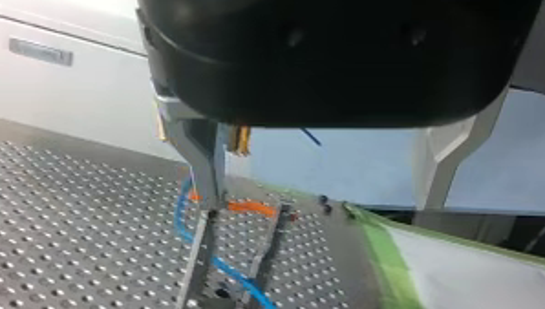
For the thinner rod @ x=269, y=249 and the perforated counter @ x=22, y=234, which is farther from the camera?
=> the perforated counter
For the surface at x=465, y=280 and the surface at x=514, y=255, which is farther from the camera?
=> the surface at x=514, y=255
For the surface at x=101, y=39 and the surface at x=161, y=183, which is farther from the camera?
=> the surface at x=101, y=39
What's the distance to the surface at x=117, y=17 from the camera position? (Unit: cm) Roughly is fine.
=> around 113 cm
